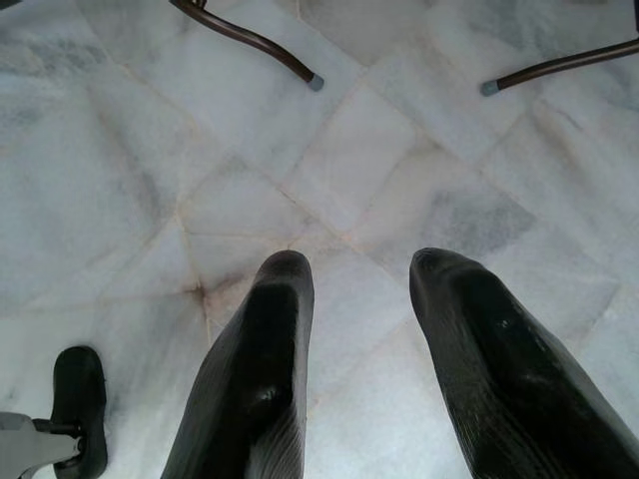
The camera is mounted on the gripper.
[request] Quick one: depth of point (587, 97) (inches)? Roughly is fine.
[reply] 31 in
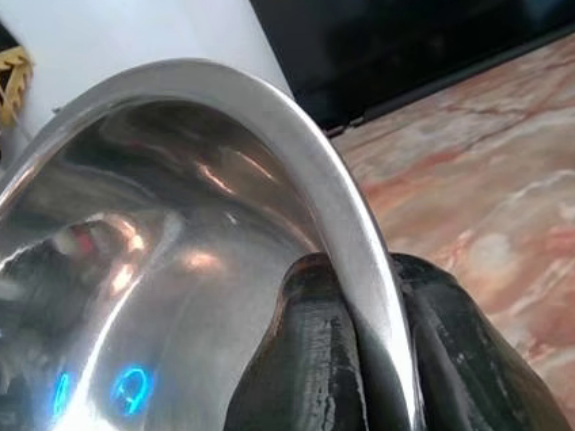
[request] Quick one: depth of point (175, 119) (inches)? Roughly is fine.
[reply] 5 in
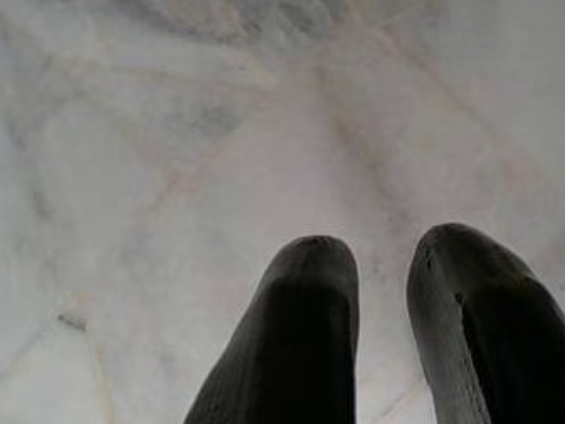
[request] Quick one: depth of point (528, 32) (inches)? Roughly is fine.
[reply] 26 in
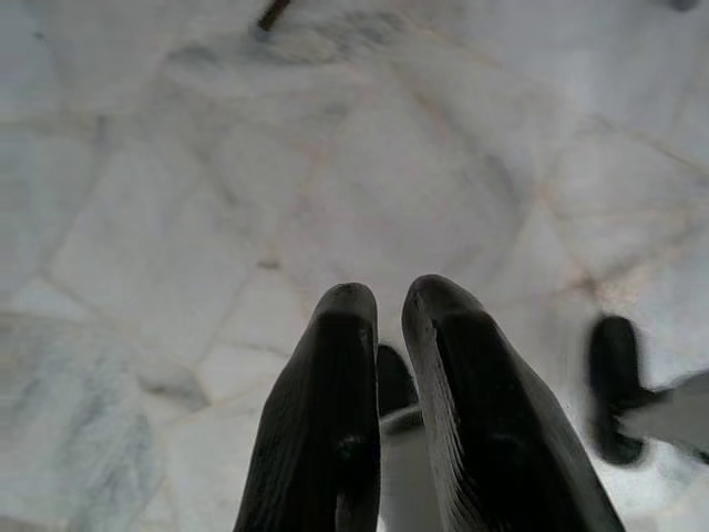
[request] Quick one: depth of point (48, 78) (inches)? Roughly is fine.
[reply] 34 in
